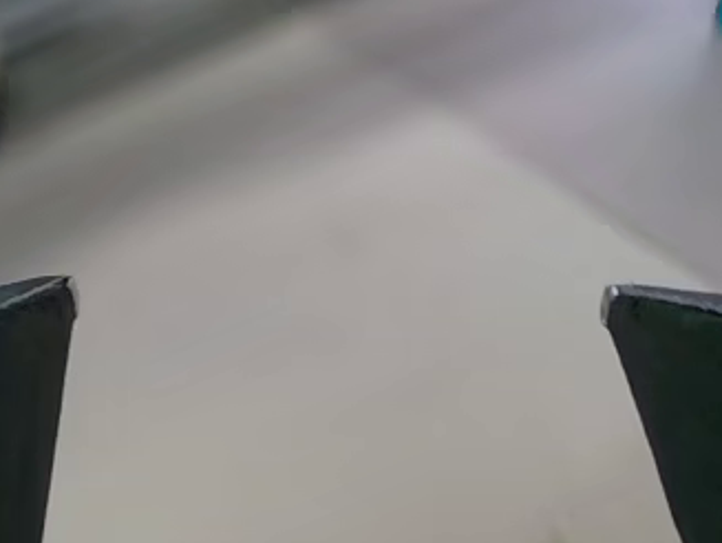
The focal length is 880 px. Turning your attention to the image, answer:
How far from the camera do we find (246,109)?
401 millimetres

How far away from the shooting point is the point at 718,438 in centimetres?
8.5

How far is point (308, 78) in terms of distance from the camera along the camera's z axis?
1.370 ft

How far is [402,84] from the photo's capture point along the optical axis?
0.405 metres

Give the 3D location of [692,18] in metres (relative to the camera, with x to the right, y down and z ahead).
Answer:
(0.157, -0.120, 0.428)

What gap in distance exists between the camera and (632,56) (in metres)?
0.408

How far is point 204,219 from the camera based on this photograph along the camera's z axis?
34.2 cm

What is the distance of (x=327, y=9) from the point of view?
1.537 feet

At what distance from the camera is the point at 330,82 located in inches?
16.23

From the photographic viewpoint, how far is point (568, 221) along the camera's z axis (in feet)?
1.063
